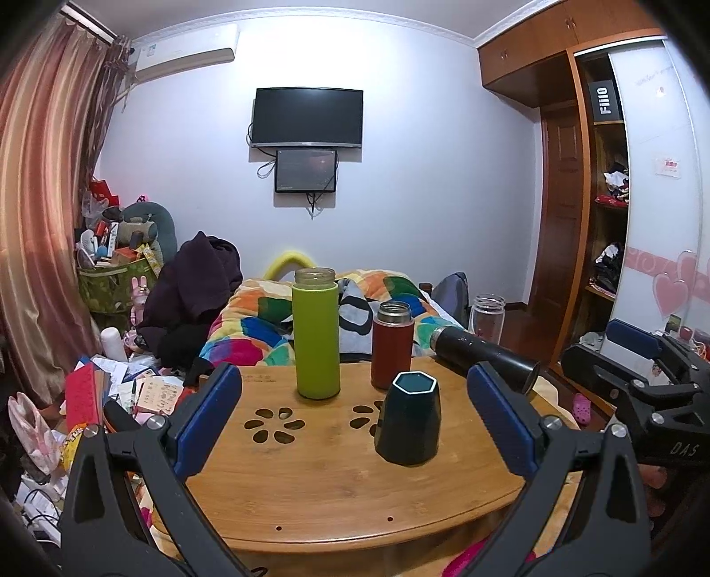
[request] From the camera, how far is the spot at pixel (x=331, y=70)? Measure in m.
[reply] ~1.503m
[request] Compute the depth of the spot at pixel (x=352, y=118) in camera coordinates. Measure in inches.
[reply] ~63.0in
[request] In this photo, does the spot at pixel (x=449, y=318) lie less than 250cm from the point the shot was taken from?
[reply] yes
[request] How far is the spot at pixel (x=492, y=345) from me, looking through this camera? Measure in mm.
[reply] ~402mm
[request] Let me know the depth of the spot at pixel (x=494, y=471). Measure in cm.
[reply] ~21.8cm
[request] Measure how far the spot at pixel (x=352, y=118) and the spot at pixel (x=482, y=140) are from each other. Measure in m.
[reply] ~1.109m
